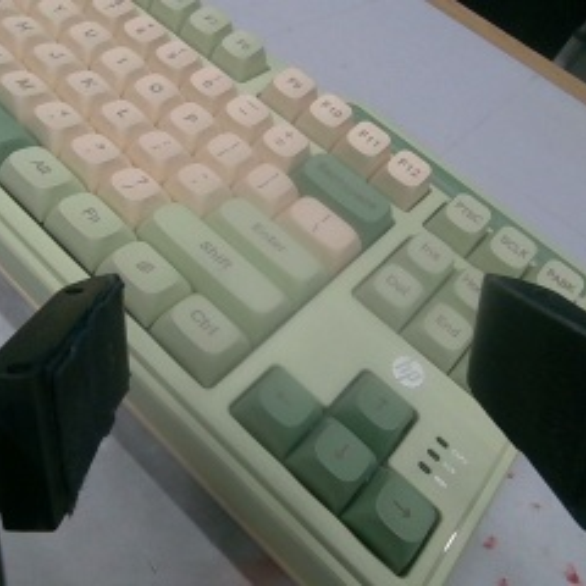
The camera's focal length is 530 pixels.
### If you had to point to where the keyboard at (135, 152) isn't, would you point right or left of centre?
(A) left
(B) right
B

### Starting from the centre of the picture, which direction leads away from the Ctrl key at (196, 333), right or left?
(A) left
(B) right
B

